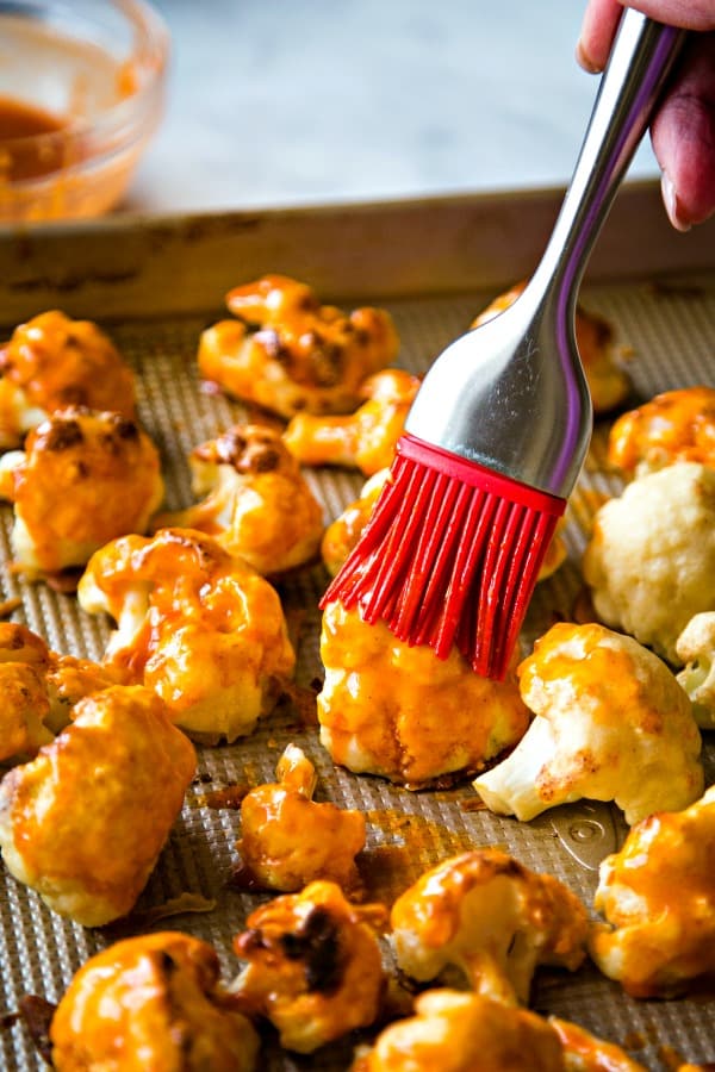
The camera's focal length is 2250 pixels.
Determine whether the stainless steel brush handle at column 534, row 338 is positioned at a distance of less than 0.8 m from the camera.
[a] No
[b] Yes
[b] Yes
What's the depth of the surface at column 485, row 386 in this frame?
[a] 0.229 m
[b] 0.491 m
[b] 0.491 m
